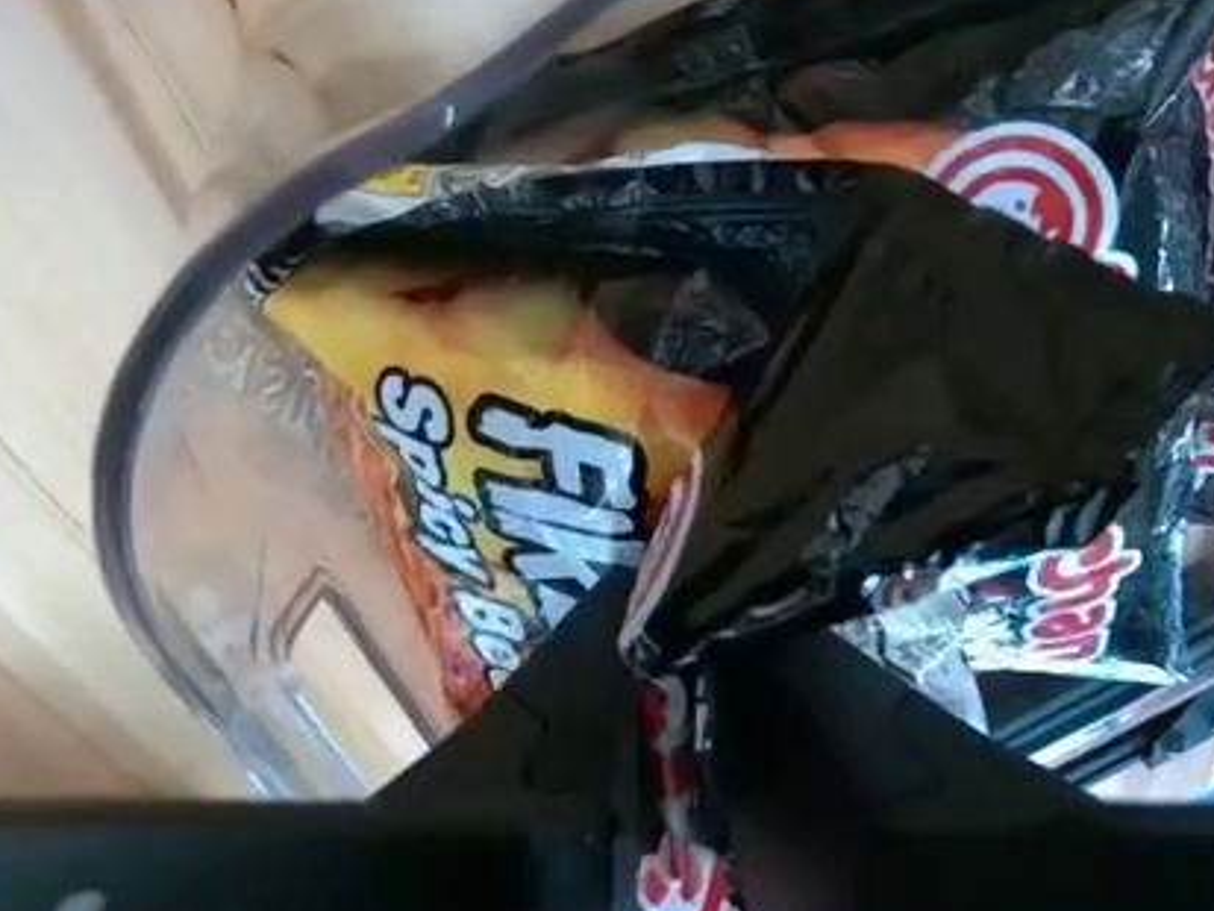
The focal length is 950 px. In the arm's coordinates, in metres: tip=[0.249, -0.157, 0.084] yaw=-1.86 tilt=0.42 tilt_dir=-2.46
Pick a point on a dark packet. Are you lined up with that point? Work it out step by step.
Dark packet: pixel (930, 357)
Where the gripper would land: (476, 292)
Offset right in the picture ≈ 0.012 m
Offset up in the picture ≈ 0.039 m, after correcting for the viewing angle (in raw pixels, the point is below the landing spot)
Picture right, in the arm's axes = (cos(yaw), sin(yaw)) = (cos(-1.86), sin(-1.86)) = (-0.285, -0.958)
Picture up, in the arm's axes = (-sin(yaw), cos(yaw)) = (0.958, -0.285)
Move = offset right × picture right + offset up × picture up = 0.012 × (-0.285, -0.958) + 0.039 × (0.958, -0.285) = (0.034, -0.023) m
Target = tip + move = (0.249, -0.157) + (0.034, -0.023) = (0.283, -0.180) m
Length of the move = √(0.034² + (-0.023)²) = 0.041 m
Lined up (within 0.02 m)? 0.041 ≥ 0.02, so no
